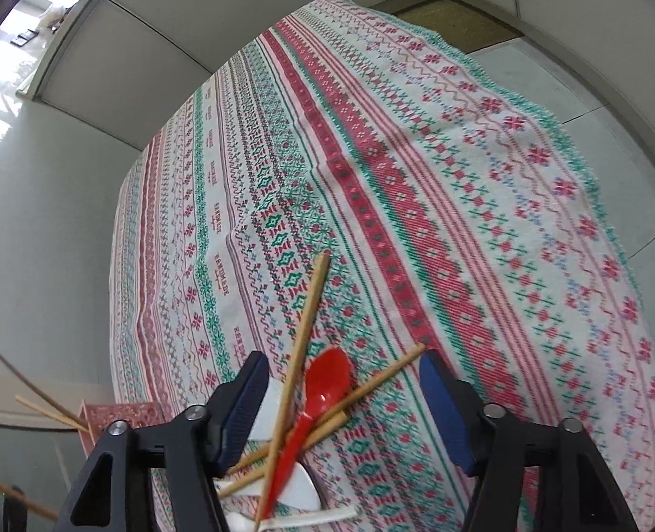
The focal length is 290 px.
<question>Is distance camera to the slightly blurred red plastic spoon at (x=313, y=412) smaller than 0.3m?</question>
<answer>yes</answer>
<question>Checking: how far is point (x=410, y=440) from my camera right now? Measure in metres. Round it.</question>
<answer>The estimated depth of point (x=410, y=440) from the camera is 0.14m.</answer>
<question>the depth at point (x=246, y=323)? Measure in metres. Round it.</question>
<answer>The camera sees point (x=246, y=323) at a depth of 0.22m.</answer>
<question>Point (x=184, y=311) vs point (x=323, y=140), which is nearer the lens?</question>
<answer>From the camera's viewpoint, the closer of point (x=184, y=311) and point (x=323, y=140) is point (x=323, y=140).</answer>
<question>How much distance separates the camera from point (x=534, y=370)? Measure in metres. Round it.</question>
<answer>Seen from the camera, point (x=534, y=370) lies at a depth of 0.12m.</answer>
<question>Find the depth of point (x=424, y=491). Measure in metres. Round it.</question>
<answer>In camera coordinates, point (x=424, y=491) has a depth of 0.13m.</answer>
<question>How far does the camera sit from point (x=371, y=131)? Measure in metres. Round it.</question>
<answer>Point (x=371, y=131) sits 0.21m from the camera.</answer>
